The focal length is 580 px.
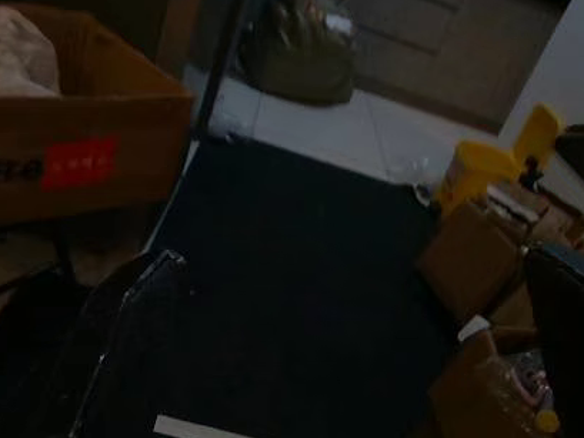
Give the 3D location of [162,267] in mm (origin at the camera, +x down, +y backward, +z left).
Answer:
(8, -100, 22)

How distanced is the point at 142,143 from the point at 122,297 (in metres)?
0.691

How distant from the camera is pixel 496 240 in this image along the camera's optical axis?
4.204 feet

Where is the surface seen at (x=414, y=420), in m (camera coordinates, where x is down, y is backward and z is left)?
(0.380, -1.115, -0.233)

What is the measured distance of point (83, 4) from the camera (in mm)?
1012

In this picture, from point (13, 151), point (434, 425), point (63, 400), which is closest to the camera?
point (63, 400)

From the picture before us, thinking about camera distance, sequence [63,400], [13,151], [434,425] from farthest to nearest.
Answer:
[434,425] > [13,151] > [63,400]

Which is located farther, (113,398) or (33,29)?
(33,29)

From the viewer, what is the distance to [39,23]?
86.2 centimetres

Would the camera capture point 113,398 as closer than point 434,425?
Yes

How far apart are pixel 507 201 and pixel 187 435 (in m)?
0.857

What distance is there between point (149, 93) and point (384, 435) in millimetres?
722

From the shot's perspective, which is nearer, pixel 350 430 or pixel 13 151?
pixel 13 151

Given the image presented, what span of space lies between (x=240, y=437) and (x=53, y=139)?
57.5 centimetres

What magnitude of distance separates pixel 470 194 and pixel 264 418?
38.43 inches

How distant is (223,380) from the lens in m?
1.059

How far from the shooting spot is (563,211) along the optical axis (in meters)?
1.317

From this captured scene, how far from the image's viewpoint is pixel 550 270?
0.324 feet

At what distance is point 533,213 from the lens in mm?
1291

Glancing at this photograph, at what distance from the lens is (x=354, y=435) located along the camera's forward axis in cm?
104.8

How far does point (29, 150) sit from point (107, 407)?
2.107ft

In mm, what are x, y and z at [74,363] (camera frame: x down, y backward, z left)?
(18, -76, 27)

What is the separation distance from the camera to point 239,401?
1033 mm
